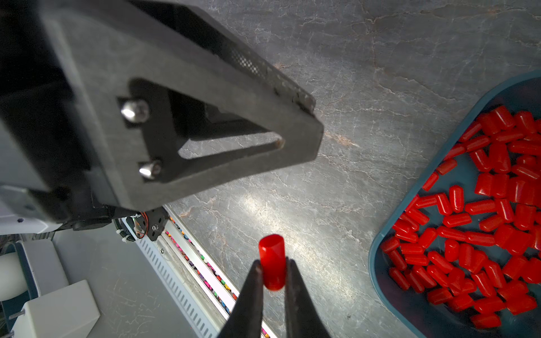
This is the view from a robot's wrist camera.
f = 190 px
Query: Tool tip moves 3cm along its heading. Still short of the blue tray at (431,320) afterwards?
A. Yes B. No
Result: A. Yes
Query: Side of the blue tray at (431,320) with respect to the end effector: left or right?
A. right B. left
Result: A. right
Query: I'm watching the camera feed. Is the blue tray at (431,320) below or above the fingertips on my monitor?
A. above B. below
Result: B. below
